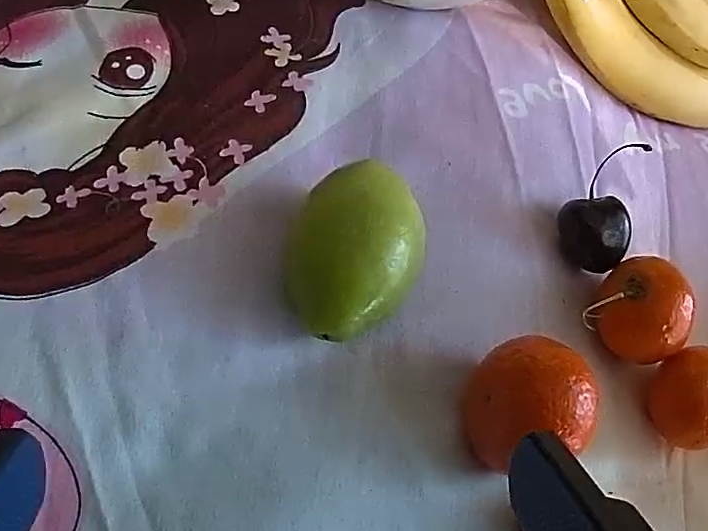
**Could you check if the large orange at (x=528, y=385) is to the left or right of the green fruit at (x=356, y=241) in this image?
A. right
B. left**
A. right

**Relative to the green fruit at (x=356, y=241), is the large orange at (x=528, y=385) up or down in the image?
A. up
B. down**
B. down

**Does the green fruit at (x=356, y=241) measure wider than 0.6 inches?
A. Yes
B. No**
A. Yes

